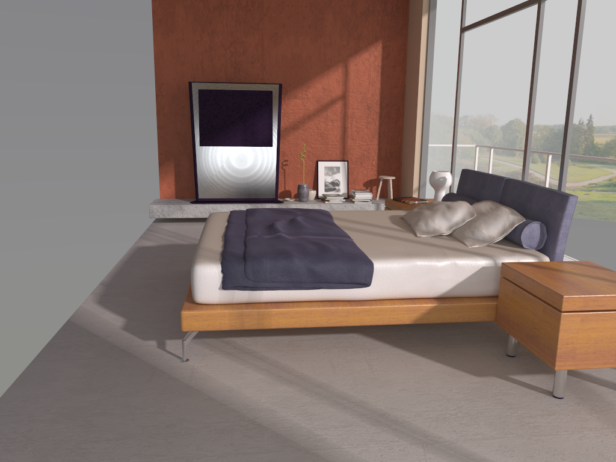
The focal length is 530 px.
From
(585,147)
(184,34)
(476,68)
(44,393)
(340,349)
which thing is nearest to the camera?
(44,393)

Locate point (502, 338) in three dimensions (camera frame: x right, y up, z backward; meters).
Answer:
(1.26, -0.70, -3.47)

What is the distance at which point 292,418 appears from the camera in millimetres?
2504

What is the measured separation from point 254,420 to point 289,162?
5492 millimetres

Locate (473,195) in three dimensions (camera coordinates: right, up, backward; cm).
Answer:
(143, 31, -463)

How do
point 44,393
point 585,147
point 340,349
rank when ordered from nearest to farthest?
point 44,393
point 340,349
point 585,147

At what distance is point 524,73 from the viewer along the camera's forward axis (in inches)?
860

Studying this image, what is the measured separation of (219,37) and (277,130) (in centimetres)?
150

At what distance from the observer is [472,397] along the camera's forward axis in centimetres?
273

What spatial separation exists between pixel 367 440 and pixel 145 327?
1.85 meters

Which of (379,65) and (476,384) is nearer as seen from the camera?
(476,384)

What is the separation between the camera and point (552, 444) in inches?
91.9

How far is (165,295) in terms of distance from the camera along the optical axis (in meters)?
4.23

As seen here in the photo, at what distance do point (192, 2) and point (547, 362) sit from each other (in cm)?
635

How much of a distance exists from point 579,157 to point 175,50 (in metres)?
5.13

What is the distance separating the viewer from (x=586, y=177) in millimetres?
21240

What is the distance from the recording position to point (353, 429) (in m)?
2.43

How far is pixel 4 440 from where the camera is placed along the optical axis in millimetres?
2307

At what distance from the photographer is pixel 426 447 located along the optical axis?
2301mm

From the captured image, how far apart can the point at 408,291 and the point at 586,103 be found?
69.1 feet

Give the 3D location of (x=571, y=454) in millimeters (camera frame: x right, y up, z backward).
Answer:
(1119, -948, -2263)

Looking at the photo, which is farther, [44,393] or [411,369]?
[411,369]

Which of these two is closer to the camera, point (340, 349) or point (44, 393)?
point (44, 393)
